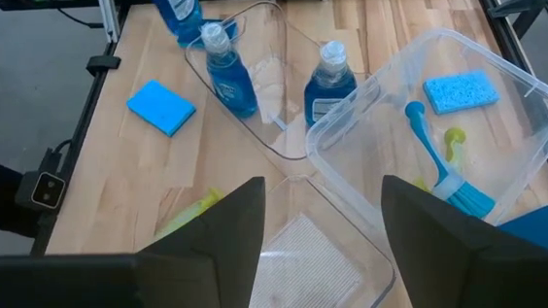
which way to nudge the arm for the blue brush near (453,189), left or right The blue brush near (453,189)? right.
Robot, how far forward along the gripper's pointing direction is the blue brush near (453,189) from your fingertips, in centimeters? Looks like 15.5 centimeters.
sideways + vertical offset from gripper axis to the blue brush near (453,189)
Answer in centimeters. The gripper should go 13.2 centimeters to the right and 9.1 centimeters down.
